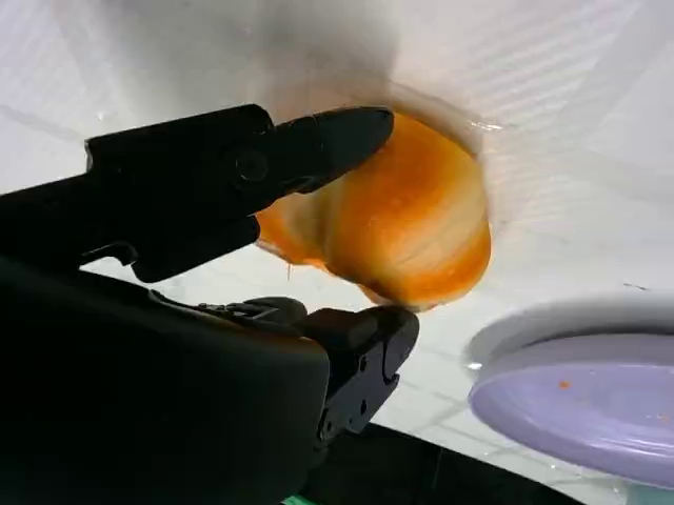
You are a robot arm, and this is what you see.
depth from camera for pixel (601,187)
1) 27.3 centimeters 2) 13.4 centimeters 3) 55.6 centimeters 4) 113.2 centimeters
2)
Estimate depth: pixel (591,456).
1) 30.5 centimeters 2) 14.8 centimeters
1)
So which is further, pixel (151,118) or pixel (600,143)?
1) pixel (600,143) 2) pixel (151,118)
2)
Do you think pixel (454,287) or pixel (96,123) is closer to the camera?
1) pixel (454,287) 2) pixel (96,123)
1)
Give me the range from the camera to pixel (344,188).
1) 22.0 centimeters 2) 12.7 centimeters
2)
